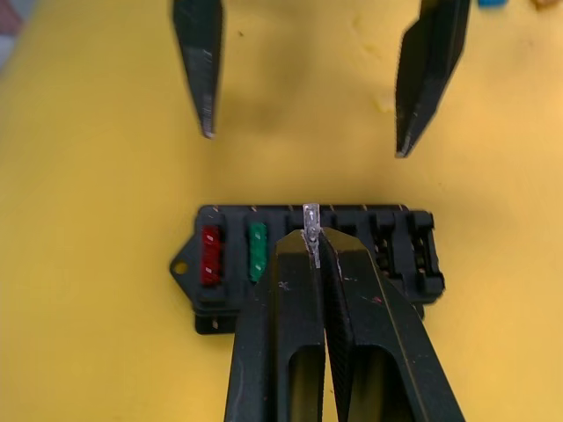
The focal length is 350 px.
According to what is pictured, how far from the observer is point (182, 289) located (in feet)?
0.428

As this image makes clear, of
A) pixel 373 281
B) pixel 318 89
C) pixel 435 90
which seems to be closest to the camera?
pixel 373 281

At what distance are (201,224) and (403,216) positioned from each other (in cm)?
7.7

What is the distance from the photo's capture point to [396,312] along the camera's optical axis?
0.066 metres

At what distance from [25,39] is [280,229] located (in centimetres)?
15.5

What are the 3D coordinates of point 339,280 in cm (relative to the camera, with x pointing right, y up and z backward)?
(1.2, -1.4, -7.1)

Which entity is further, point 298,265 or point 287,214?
point 287,214

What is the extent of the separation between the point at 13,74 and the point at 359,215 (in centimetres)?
16.8

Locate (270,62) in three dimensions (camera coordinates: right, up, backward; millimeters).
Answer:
(-6, 76, -177)

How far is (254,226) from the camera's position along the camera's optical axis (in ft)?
0.413

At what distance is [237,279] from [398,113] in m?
0.085

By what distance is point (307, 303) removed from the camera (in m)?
0.064

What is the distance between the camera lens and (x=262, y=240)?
0.408 feet

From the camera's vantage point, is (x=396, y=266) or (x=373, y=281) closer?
(x=373, y=281)

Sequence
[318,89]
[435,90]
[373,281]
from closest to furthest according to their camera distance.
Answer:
[373,281], [435,90], [318,89]

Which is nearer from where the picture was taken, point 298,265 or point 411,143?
point 298,265

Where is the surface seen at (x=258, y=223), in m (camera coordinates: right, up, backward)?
(-0.009, -0.004, -0.127)

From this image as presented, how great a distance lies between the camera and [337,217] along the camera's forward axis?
13.4 centimetres

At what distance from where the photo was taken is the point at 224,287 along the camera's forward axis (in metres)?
0.118

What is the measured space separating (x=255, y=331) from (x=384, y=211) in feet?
0.287

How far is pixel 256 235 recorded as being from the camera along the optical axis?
0.125 m

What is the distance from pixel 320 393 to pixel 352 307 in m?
0.016

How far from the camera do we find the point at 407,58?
0.127 metres
